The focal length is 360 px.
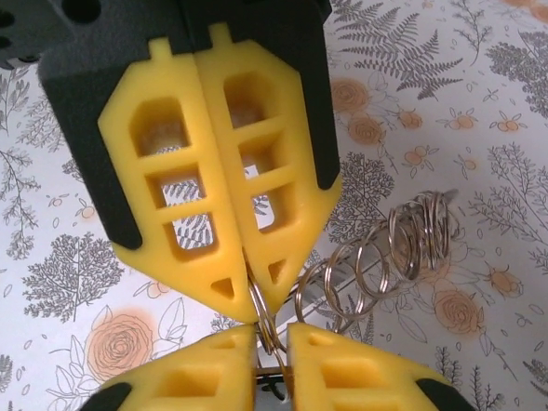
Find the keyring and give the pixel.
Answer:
(377, 258)

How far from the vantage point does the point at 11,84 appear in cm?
31.7

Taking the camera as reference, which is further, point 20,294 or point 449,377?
point 20,294

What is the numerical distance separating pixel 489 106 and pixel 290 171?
11.67 inches

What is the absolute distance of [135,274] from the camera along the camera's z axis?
0.766 ft

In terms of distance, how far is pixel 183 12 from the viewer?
0.065 m

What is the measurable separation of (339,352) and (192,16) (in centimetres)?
7.0

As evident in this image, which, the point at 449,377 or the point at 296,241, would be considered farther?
the point at 449,377

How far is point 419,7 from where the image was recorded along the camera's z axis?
370mm

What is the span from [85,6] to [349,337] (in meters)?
0.209

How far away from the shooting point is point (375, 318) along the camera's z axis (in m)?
0.221

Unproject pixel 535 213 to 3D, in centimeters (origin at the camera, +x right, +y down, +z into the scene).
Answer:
(18.4, 0.6, 25.6)

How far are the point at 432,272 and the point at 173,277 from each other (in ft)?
0.661

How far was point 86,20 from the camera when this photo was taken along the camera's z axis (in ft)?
0.205

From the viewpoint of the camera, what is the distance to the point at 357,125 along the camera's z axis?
0.294 metres

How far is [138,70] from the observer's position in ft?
0.212

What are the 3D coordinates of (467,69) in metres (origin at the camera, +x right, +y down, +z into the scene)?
(0.174, -0.123, 0.326)

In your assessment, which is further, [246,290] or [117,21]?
[246,290]
